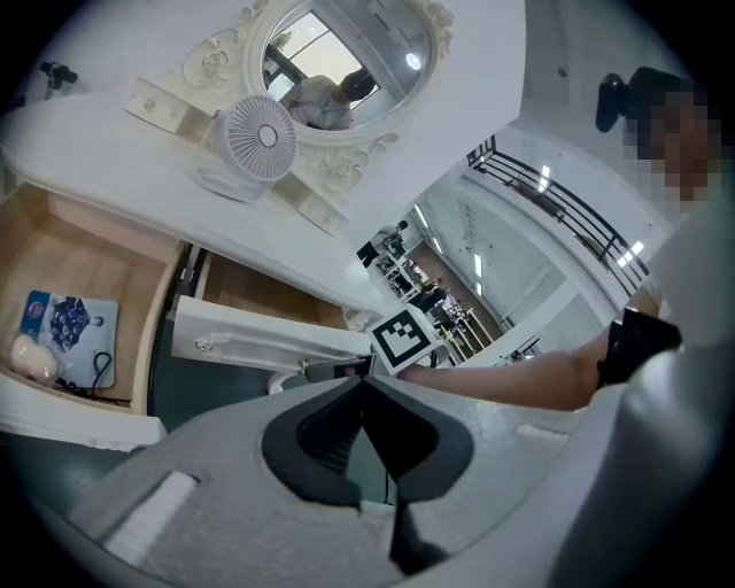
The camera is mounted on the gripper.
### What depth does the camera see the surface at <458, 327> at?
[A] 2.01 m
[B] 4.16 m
B

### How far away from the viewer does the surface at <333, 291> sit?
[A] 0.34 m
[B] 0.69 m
A

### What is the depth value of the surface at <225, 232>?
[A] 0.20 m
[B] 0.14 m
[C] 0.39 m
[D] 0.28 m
A

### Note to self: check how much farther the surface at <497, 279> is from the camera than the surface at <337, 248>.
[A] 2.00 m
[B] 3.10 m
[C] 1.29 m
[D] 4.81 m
B

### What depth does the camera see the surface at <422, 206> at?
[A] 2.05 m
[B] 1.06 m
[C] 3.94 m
C

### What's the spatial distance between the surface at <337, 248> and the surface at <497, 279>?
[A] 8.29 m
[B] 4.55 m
B

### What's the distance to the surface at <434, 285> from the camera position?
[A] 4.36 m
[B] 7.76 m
A

